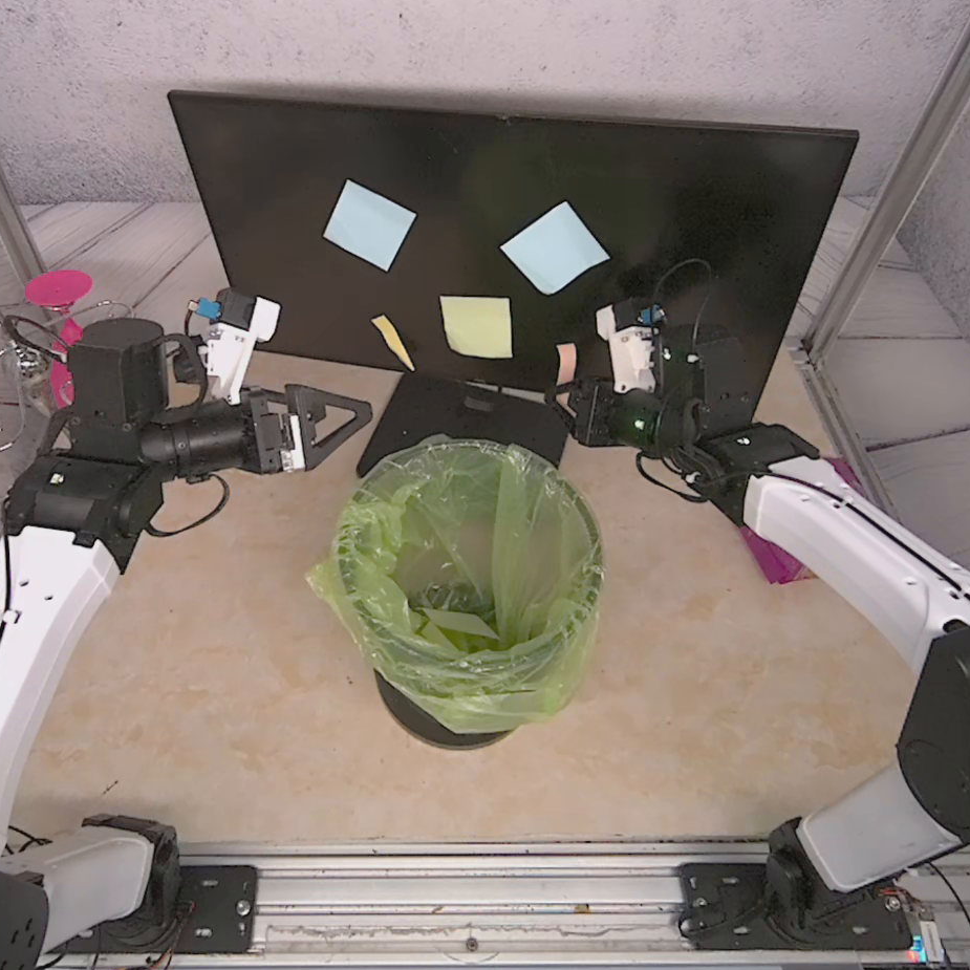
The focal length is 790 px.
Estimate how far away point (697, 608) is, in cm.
94.6
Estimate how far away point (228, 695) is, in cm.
88.3
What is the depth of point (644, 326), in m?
0.759
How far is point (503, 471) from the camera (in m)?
0.774
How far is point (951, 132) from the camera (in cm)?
96.4
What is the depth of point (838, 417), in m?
1.200
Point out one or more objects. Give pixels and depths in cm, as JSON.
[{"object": "small yellow folded sticky note", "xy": [386, 329], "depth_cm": 92.1}, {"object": "black monitor stand base", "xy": [426, 407], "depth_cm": 114.1}, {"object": "black mesh trash bin", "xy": [468, 739], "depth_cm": 84.8}, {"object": "green plastic bin liner", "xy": [469, 573], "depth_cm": 87.5}]
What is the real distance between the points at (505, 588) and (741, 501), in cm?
29.1
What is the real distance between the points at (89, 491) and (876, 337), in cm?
108.7
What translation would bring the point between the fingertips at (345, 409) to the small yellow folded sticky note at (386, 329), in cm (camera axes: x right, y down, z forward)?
3.1, -9.1, 23.3
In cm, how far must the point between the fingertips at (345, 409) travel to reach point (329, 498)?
9.6
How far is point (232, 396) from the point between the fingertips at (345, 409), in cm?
11.0
